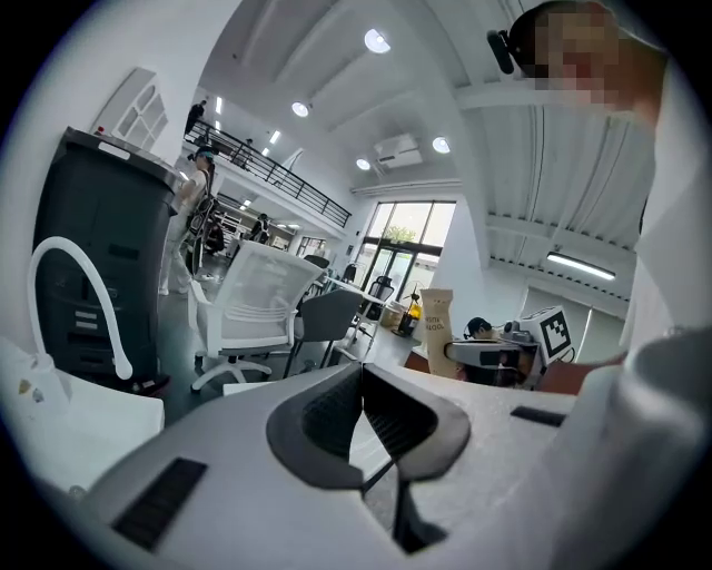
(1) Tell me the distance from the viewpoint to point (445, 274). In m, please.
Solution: about 4.136 metres
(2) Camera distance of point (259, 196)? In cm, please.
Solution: about 462.2 centimetres
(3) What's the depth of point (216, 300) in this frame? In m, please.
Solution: about 0.564 metres
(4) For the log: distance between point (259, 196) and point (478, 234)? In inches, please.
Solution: about 234.1 inches
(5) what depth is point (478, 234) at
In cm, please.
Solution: about 237.1 centimetres
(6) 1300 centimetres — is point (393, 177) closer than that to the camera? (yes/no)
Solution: yes
